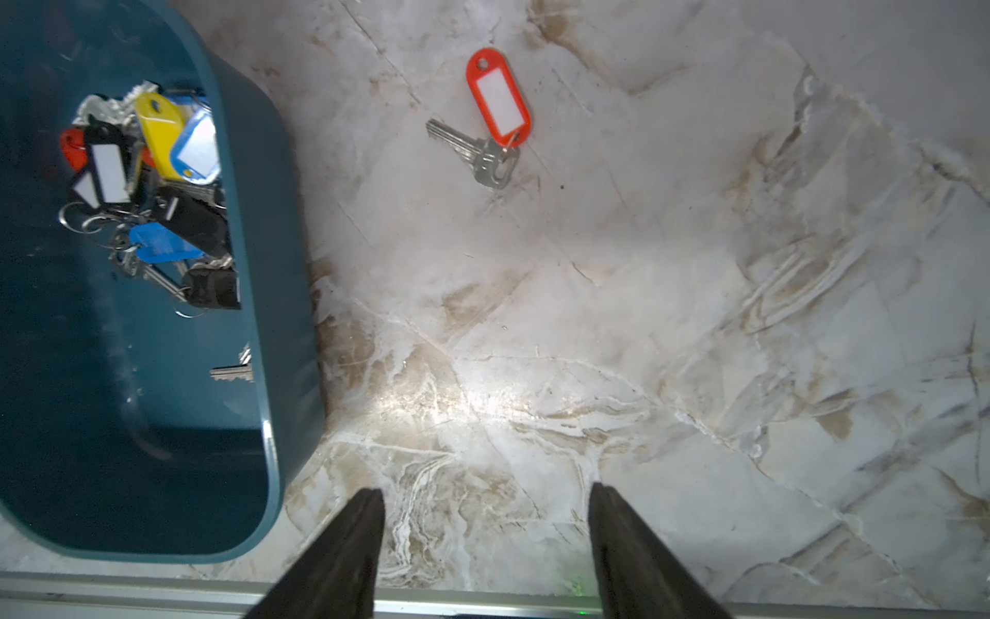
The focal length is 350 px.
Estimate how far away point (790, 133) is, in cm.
18.0
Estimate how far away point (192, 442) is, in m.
0.237
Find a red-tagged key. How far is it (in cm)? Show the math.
Location: (490, 76)
Edge pixels: (479, 106), (518, 89)
Size in pixels = sqrt((518 - 479)^2 + (106 - 89)^2) = 43 px
Actual size: about 2.2 cm
Depth = focal length * actual size / size in pixels = 350 * 2.2 / 43 = 17.9 cm
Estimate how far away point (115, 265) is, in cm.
21.7
